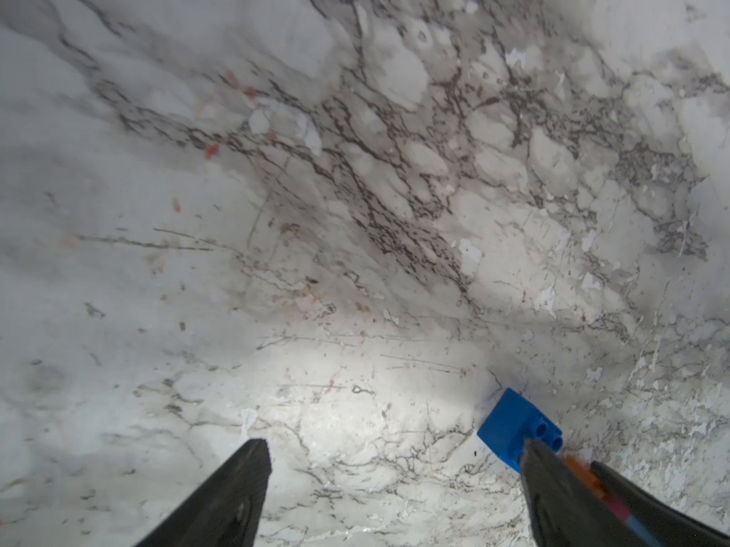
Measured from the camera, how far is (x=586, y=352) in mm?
190

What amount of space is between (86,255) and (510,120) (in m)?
0.184

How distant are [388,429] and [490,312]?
0.079 metres

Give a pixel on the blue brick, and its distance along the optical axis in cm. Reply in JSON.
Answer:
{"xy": [514, 426], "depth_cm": 16.3}

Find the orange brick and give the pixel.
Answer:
(580, 469)

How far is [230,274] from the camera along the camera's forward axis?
0.410 ft

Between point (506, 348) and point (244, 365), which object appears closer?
point (244, 365)

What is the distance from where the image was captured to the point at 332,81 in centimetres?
12.5

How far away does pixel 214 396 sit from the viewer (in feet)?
0.427

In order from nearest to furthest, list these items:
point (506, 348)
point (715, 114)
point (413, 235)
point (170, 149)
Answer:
point (170, 149), point (413, 235), point (506, 348), point (715, 114)

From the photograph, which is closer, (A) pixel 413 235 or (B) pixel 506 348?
(A) pixel 413 235

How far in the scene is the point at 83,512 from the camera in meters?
0.123

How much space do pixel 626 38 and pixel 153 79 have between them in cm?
23.2

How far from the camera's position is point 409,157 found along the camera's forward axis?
0.138 meters

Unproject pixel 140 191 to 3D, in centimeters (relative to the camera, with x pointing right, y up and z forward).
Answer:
(-7.7, 2.6, 11.4)

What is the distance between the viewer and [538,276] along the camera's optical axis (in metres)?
0.169

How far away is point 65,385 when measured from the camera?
0.116 m

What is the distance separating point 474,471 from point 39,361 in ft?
0.670

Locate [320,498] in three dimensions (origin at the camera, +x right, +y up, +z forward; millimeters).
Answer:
(-21, -103, 151)
